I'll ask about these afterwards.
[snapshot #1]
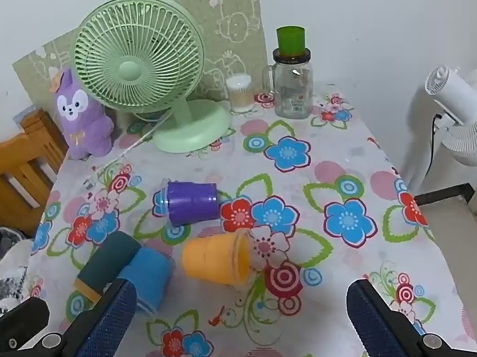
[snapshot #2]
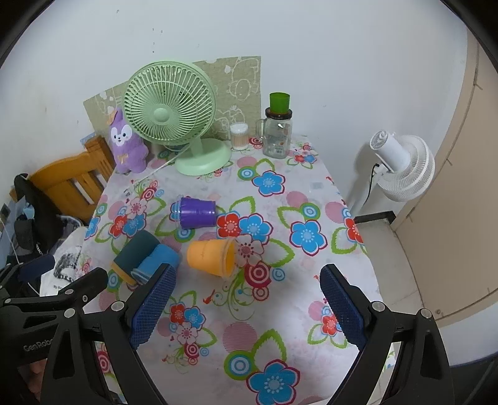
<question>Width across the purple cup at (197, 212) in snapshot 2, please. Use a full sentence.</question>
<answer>In reality, the purple cup at (197, 212) in snapshot 2 is 7.7 centimeters wide.</answer>
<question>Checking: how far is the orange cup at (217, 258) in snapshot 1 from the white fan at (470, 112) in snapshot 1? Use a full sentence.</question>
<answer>The direct distance between the orange cup at (217, 258) in snapshot 1 and the white fan at (470, 112) in snapshot 1 works out to 70.7 centimeters.</answer>
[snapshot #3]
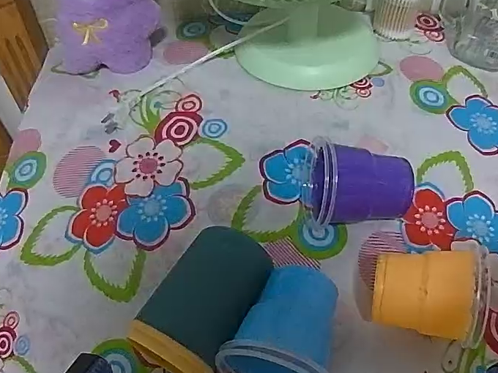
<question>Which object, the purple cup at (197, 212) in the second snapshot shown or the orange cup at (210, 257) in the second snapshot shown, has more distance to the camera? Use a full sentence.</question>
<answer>Between the orange cup at (210, 257) in the second snapshot shown and the purple cup at (197, 212) in the second snapshot shown, the one that lies farther from the camera is the purple cup.</answer>
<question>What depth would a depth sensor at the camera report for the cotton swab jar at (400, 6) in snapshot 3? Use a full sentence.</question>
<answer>From the lens, the cotton swab jar at (400, 6) in snapshot 3 is about 50.2 centimeters away.</answer>
